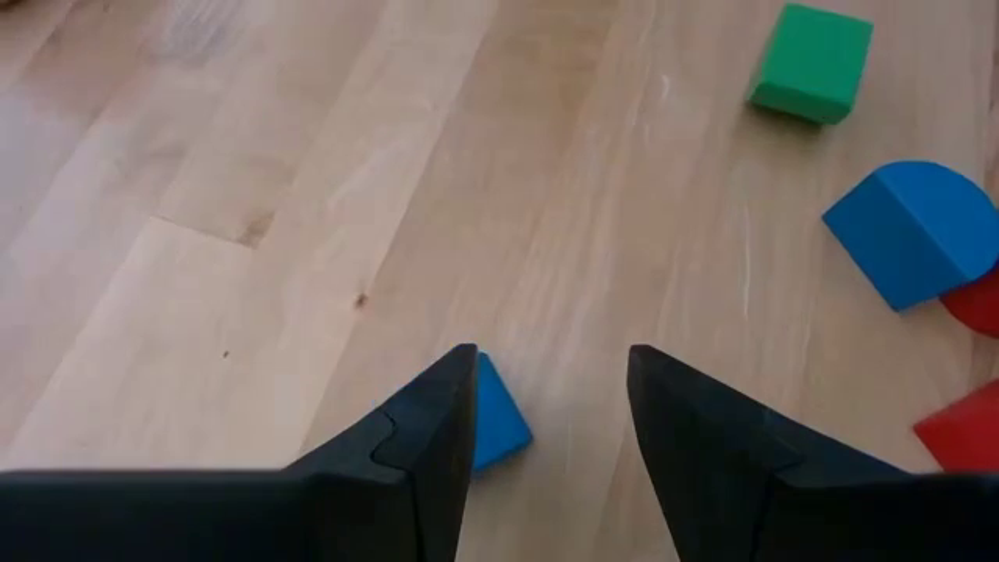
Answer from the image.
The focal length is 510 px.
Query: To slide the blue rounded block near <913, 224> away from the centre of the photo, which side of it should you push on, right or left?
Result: left
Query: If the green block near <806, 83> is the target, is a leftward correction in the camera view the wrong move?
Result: yes
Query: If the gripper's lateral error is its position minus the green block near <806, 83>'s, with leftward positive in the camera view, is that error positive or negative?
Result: positive
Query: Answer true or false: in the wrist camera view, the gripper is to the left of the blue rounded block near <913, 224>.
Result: true
